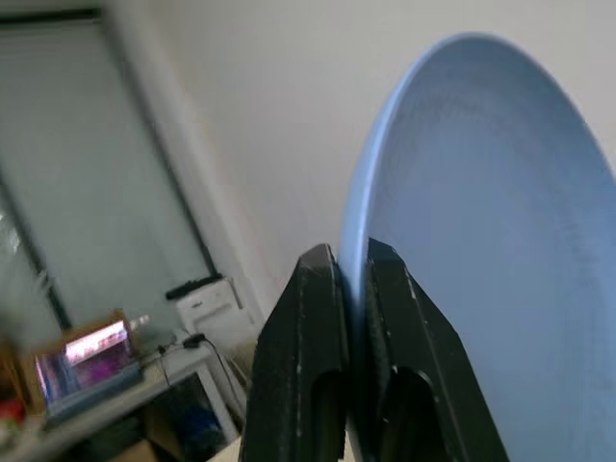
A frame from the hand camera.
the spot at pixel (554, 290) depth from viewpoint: 17.8 centimeters
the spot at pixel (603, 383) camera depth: 16.7 centimeters
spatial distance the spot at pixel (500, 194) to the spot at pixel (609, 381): 9.7 centimeters
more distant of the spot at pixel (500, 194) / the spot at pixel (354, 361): the spot at pixel (500, 194)
